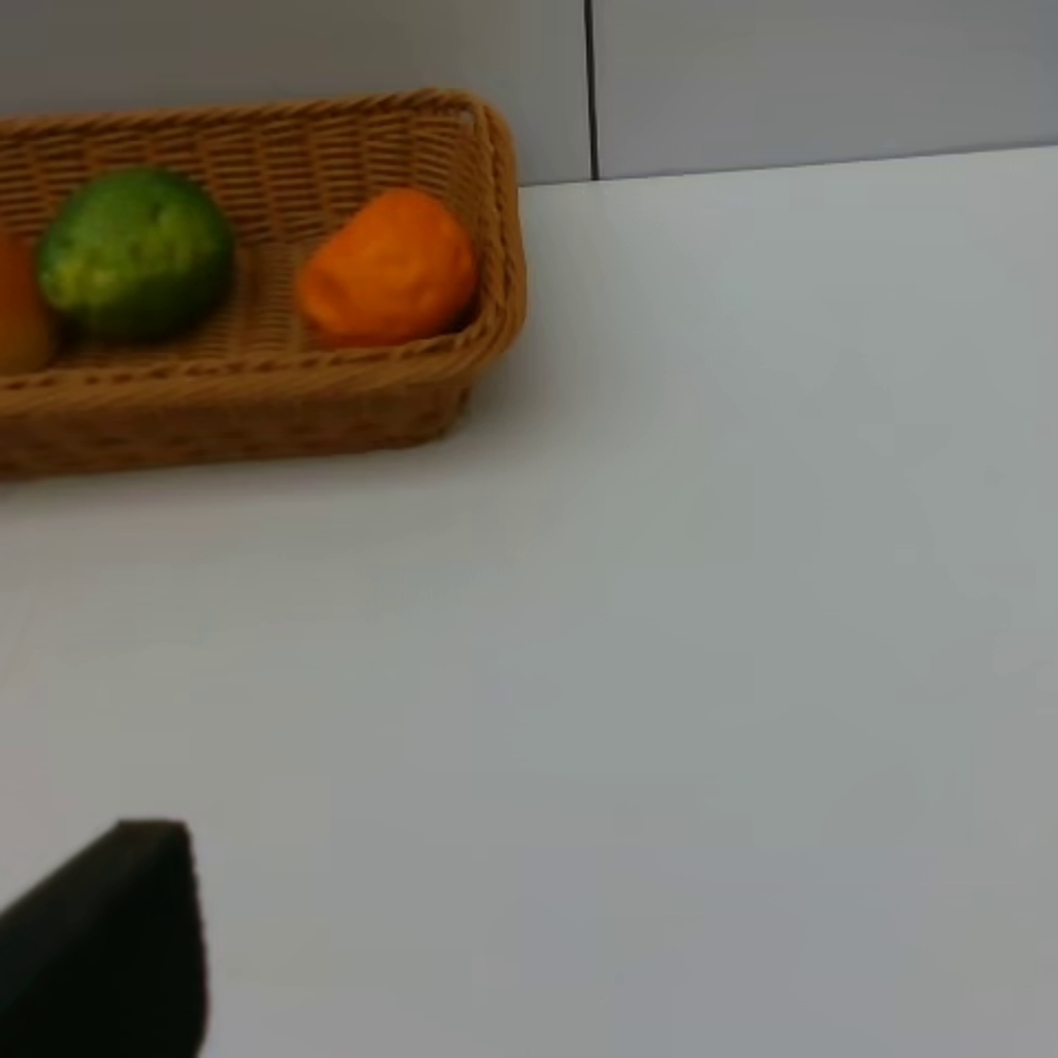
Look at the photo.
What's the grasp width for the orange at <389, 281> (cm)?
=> 7.2 centimeters or so.
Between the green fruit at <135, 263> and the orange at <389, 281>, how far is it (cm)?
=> Just about 11.7 centimeters.
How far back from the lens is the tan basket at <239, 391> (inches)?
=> Roughly 19.1 inches from the viewpoint.
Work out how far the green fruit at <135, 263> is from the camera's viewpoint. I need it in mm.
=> 552 millimeters or so.
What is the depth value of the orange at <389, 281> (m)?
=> Maybe 0.514 meters.
